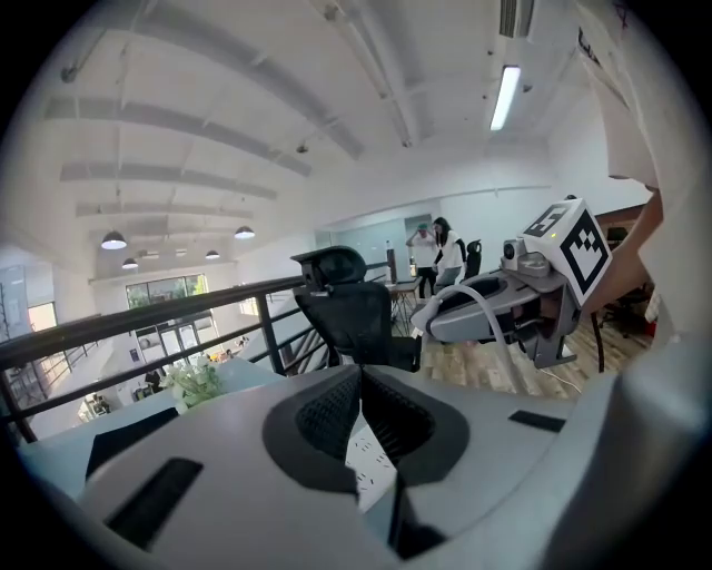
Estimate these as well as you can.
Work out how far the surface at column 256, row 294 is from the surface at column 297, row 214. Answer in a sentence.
Going straight from the surface at column 256, row 294 to the surface at column 297, row 214 covers 4293 mm.

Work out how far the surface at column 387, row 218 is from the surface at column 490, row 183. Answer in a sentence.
Going straight from the surface at column 387, row 218 to the surface at column 490, row 183 covers 2855 mm.

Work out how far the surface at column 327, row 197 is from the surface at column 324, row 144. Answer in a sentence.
Going straight from the surface at column 327, row 197 to the surface at column 324, row 144 covers 1299 mm.

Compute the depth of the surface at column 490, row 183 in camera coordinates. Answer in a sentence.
Along the camera's viewing axis, the surface at column 490, row 183 is 2493 mm out.

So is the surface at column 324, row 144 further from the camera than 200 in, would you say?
No

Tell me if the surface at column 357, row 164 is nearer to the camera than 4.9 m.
Yes

